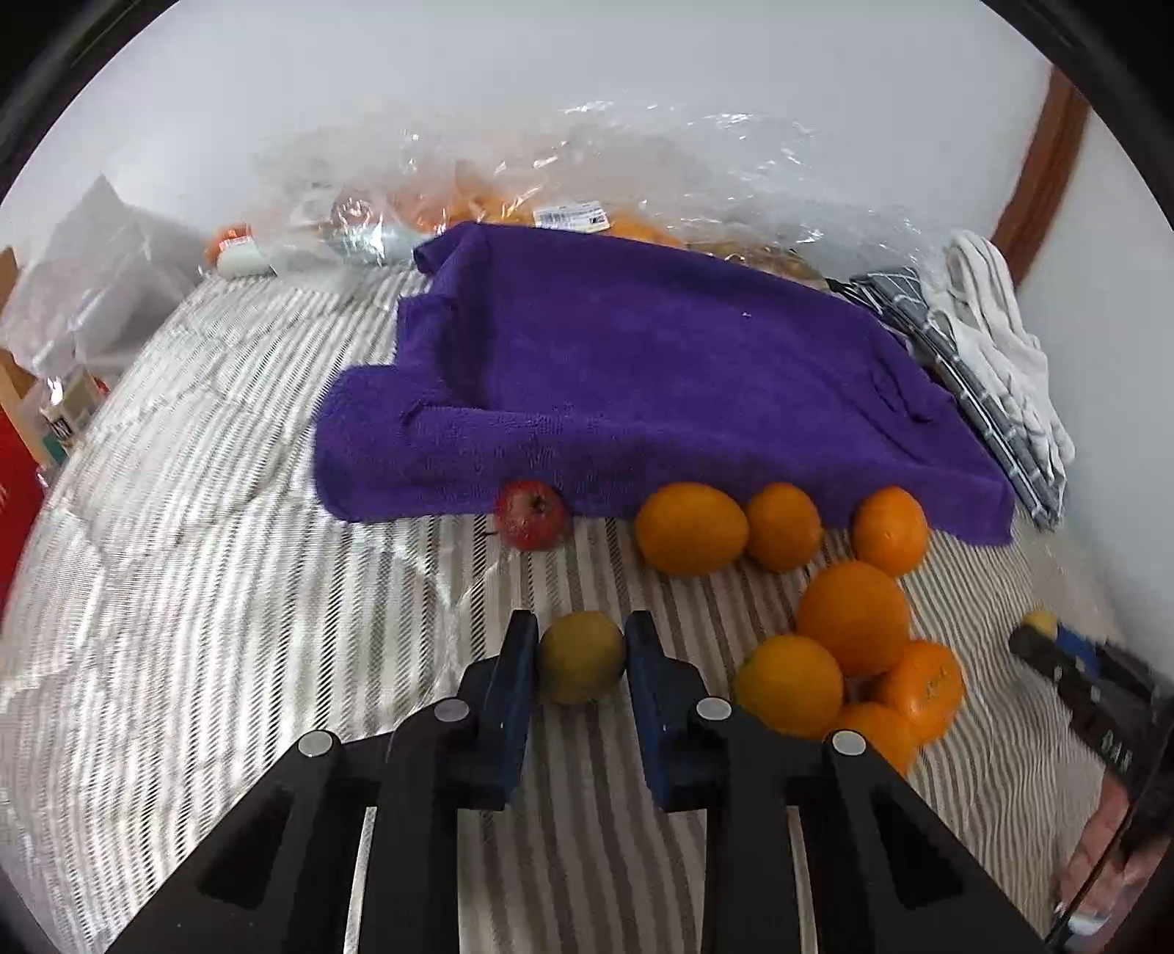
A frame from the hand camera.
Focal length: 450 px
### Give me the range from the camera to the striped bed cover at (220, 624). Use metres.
It's about 0.112 m away.

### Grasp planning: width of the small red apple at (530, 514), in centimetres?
About 2.5 cm.

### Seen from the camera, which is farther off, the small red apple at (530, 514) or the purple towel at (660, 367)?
The purple towel, I'd say.

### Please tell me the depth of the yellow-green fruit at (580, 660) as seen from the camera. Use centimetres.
It's 11.0 cm away.

